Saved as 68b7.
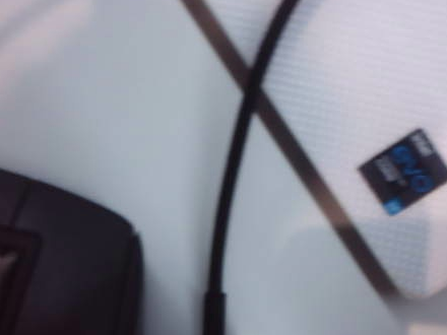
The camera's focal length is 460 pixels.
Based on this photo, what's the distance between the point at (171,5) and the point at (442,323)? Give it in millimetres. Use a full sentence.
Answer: The distance separating the point at (171,5) and the point at (442,323) is roughly 105 millimeters.
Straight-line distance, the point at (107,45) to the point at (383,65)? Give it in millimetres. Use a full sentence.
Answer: In the real scene, the point at (107,45) and the point at (383,65) are separated by 68 millimeters, point to point.
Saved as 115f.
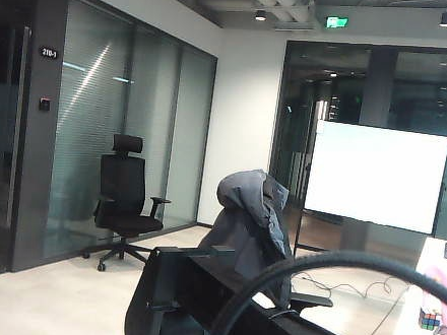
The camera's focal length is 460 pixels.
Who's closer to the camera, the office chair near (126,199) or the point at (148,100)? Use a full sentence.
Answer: Of the two, the office chair near (126,199) and the point at (148,100), the one nearest the camera is the office chair near (126,199).
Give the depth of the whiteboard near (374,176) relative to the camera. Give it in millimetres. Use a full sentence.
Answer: From the look of it, the whiteboard near (374,176) is 2898 millimeters from the camera.
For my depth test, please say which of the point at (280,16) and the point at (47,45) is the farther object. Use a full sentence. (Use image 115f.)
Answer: Of the point at (280,16) and the point at (47,45), the one with the larger depth is the point at (280,16).
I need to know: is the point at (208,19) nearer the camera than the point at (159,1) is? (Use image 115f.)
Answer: no
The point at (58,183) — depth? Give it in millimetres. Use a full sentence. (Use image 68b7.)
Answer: From the look of it, the point at (58,183) is 122 millimeters from the camera.
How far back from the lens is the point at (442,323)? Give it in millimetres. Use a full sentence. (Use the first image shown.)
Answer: The point at (442,323) lies at roughly 114 millimeters from the camera.
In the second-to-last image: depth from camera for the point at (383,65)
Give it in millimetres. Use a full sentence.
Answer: From the look of it, the point at (383,65) is 108 millimeters from the camera.
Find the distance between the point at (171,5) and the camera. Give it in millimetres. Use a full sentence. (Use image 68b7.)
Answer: The camera depth at the point at (171,5) is 118 millimeters.
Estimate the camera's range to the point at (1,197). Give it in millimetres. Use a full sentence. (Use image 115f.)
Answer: The camera sees the point at (1,197) at a depth of 3138 millimeters.
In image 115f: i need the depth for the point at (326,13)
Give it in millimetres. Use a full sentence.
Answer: From the lens, the point at (326,13) is about 4624 millimeters away.
